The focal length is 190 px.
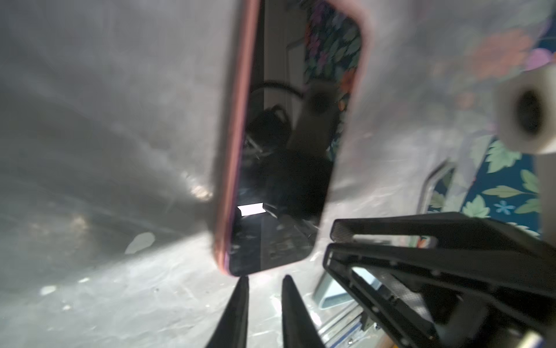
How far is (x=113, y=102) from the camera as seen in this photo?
0.242ft

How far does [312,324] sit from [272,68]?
0.101 metres

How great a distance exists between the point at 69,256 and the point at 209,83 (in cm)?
9.2

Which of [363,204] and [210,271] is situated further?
[363,204]

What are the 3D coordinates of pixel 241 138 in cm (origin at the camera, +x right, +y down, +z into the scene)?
(-1.3, -1.8, 9.8)

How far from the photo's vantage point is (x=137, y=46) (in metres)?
0.072

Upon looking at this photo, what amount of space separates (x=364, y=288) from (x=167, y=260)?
0.107m

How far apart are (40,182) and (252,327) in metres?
0.176

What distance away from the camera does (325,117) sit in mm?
122

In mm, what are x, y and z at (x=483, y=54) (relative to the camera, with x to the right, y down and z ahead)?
(271, -142, 242)

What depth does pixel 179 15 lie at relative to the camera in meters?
0.075

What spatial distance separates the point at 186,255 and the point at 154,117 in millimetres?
73

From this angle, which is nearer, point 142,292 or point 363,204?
point 142,292

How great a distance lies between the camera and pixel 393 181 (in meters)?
0.226

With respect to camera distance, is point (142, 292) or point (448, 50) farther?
point (448, 50)

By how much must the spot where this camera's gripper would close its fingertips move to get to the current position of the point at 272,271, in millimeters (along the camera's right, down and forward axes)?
(5, 23, 67)

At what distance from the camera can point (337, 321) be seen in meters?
0.272

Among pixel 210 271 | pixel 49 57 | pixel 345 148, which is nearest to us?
pixel 49 57

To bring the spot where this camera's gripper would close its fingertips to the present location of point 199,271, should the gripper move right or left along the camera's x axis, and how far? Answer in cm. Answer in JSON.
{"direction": "left", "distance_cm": 4.2}

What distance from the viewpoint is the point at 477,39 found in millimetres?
220

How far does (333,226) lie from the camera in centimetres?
14.3

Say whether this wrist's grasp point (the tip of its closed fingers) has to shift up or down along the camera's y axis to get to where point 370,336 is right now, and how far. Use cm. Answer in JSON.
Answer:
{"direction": "down", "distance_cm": 21.7}

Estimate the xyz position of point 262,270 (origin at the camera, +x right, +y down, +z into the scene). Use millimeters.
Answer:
(-3, 61, 134)

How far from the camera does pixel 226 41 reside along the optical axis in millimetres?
86

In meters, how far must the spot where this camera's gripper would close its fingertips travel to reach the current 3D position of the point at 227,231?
0.036

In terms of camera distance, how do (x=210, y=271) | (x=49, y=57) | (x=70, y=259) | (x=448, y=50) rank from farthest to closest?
(x=448, y=50) → (x=210, y=271) → (x=70, y=259) → (x=49, y=57)

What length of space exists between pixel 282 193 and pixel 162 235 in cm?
7.0
